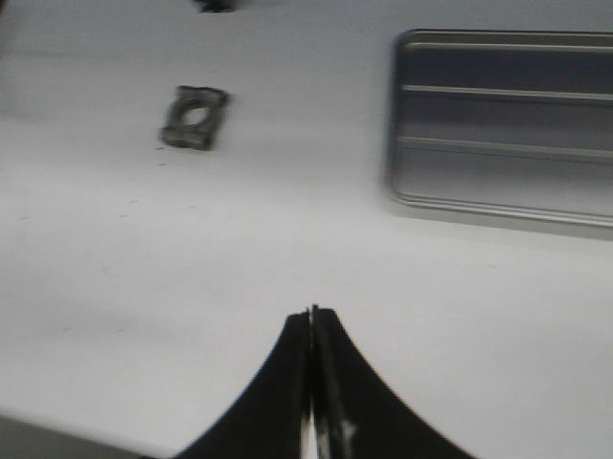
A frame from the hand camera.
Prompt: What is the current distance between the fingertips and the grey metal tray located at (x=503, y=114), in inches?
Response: 10.9

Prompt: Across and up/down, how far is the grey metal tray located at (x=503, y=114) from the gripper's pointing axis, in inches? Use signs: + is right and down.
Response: (5.3, -0.9)

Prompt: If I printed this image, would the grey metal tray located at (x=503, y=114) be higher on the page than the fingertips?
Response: yes

